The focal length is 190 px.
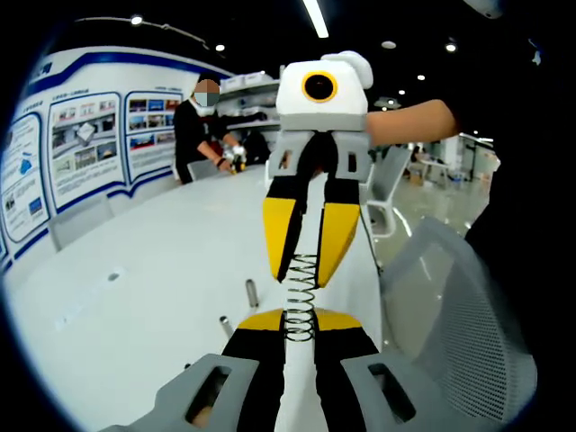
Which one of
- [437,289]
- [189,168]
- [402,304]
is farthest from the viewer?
[189,168]

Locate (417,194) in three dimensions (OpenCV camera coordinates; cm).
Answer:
(245.0, -50.3, 317.1)

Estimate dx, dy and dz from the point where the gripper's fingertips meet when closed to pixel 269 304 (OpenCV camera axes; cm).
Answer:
(-4.4, 8.7, 19.0)

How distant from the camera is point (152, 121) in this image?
1.642 m

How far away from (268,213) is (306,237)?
0.416 m

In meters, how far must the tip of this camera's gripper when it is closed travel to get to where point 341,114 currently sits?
0.150

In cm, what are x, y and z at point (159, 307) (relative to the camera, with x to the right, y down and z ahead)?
(-25.1, 16.4, 26.8)

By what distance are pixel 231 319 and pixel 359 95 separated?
337 millimetres

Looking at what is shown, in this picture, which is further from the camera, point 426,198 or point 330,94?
point 426,198

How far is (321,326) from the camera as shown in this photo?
3.26 inches

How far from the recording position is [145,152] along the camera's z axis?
167.8cm

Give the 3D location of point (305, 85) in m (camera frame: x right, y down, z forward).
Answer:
(0.010, -0.103, 0.120)

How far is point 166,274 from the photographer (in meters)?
0.355

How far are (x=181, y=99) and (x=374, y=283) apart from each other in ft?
9.812

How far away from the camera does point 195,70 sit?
197.1 centimetres

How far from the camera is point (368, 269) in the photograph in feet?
1.260

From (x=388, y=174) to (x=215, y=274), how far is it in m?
1.223

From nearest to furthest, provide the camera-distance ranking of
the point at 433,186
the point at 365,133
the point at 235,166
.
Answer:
the point at 365,133 < the point at 235,166 < the point at 433,186

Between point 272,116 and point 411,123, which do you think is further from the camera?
point 272,116

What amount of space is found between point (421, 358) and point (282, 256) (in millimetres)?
277

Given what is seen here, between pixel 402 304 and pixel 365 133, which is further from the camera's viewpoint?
pixel 402 304

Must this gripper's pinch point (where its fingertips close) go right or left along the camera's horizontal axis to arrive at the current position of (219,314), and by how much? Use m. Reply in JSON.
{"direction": "left", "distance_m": 0.128}

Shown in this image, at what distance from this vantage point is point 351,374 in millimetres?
46

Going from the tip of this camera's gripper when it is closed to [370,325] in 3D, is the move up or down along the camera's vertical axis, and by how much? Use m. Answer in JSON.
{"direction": "down", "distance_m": 0.109}

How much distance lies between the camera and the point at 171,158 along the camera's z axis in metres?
2.095

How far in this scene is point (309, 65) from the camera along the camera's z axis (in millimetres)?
111

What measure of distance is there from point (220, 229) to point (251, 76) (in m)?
2.481
